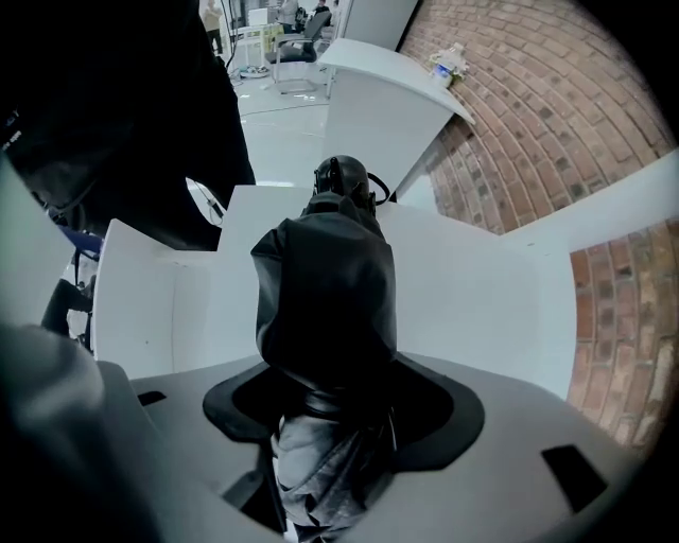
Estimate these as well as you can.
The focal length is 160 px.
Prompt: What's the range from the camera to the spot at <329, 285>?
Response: 5.8 centimetres

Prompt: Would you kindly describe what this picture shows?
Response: A fisheye view looks down on a black-covered device in front of white furniture, with someone in dark clothing on the left, a brick wall on the right and an office-like area in the background.

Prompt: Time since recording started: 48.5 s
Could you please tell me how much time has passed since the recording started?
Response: 48.5 seconds

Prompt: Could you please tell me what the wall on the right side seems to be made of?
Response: It seems to be made of reddish-brown bricks.

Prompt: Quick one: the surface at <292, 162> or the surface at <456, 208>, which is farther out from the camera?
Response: the surface at <292, 162>

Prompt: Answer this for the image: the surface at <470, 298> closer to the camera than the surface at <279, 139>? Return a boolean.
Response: true

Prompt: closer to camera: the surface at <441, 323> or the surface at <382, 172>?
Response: the surface at <441, 323>

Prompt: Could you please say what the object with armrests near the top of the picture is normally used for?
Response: It is a chair, which is normally used for sitting on.

